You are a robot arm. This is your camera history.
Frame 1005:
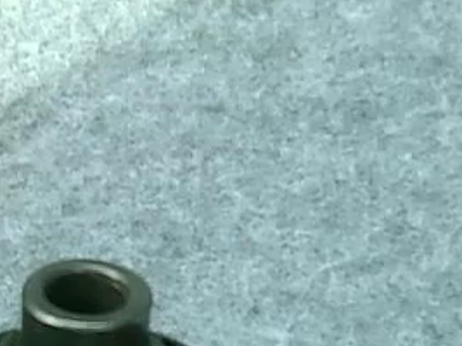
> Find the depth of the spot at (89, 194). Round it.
18cm.
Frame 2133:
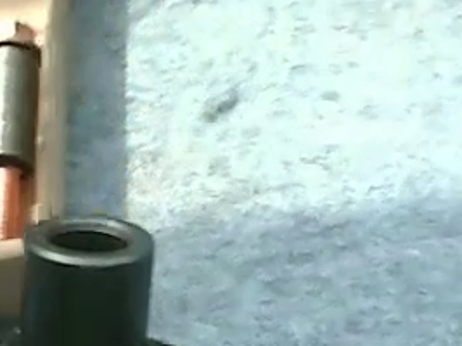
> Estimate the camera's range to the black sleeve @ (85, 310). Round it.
10cm.
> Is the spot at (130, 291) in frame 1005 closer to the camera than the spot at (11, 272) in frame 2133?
Yes.
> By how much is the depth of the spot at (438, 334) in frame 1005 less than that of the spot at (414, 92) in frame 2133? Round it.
7cm.
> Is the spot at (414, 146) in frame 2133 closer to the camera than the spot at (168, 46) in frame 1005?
No.
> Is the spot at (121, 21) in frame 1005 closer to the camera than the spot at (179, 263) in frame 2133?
Yes.
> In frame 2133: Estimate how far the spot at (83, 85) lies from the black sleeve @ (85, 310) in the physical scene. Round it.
15cm.
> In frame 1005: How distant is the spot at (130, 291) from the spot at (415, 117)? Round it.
9cm.
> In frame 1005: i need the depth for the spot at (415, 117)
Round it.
18cm.
